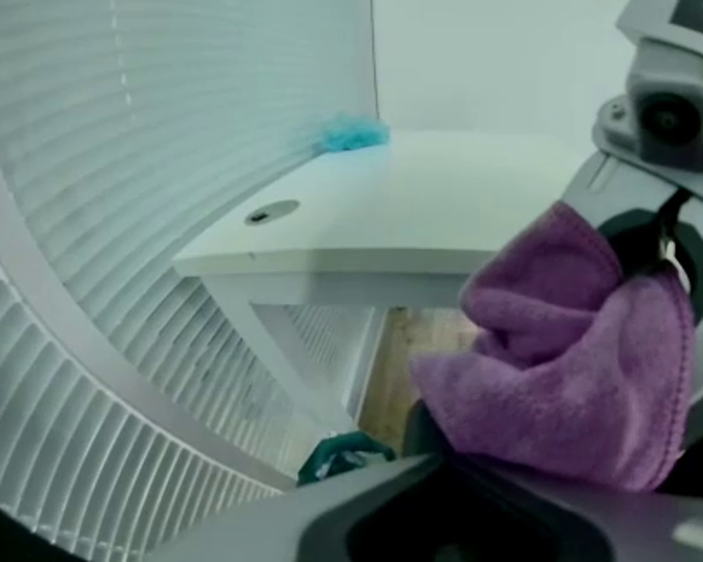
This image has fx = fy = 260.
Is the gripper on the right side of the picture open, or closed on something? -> It is closed on a purple cloth.
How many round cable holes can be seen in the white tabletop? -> There is one round hole in the tabletop.
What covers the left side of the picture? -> White slatted window blinds cover the left side.
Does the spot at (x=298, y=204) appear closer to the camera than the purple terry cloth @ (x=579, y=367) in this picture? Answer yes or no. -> No.
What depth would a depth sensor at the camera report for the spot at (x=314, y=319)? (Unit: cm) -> 67.1 centimetres.
